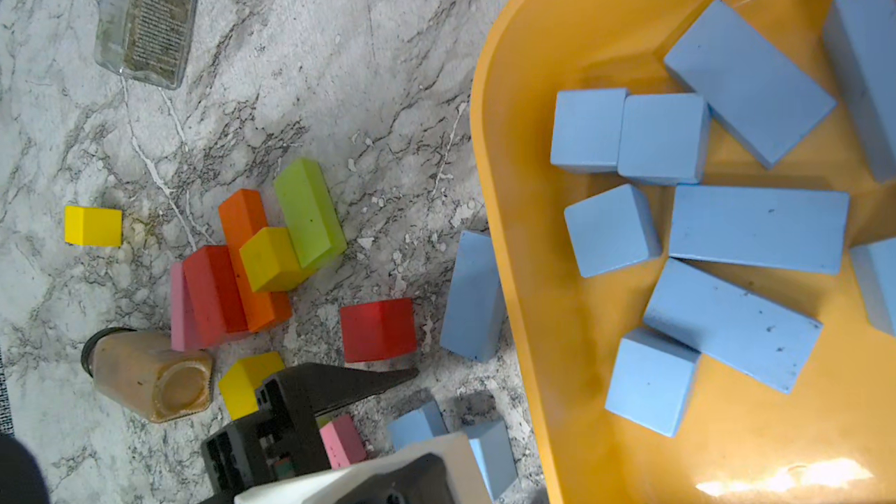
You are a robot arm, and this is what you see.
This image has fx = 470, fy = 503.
If a hook dragged the blue cube at (655,364) horizontally until it lined up with the picture's centre, would it move right or left?
Answer:
left
Listing them right to left as the camera sees them, which should I name first, the blue cube at (655,364) or the light blue block at (869,44)?
Answer:
the light blue block
